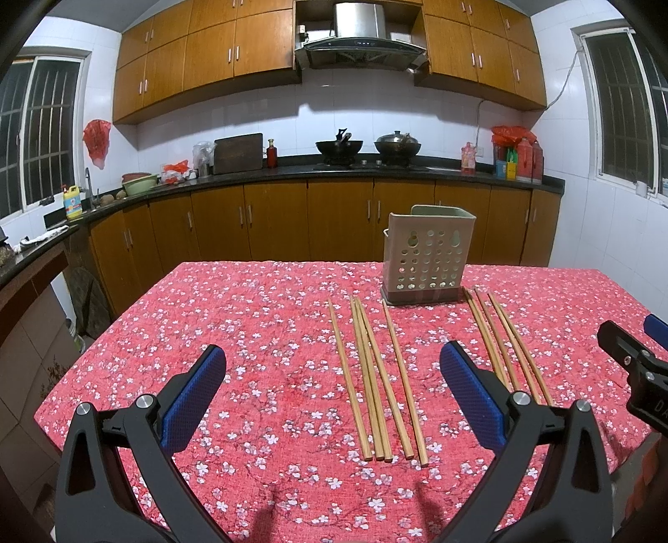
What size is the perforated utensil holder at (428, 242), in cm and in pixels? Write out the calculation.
True span ≈ 15.5 cm
Edges: (426, 303), (430, 205)
Span in the image = √((430 − 426)² + (303 − 205)²) = 98 px
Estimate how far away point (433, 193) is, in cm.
141.2
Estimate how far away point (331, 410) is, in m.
0.222
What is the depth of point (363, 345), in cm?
30.6
